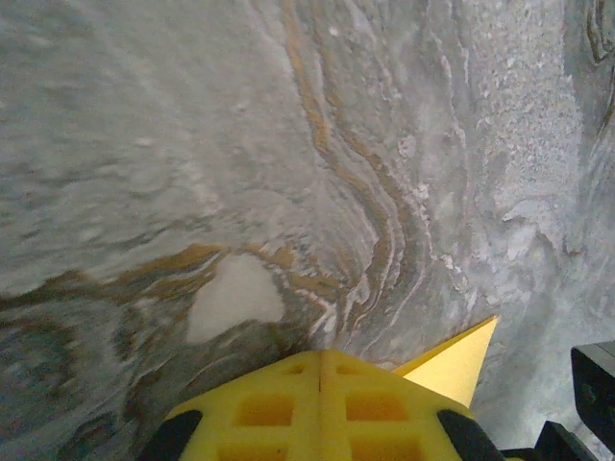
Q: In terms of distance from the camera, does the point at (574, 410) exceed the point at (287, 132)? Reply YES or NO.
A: YES
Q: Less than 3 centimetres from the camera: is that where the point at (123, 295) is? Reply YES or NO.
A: NO
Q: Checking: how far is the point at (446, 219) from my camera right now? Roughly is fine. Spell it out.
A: eleven centimetres
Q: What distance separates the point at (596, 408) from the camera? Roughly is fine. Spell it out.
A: seventeen centimetres
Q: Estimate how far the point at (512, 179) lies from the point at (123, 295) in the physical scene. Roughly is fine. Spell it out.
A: thirteen centimetres
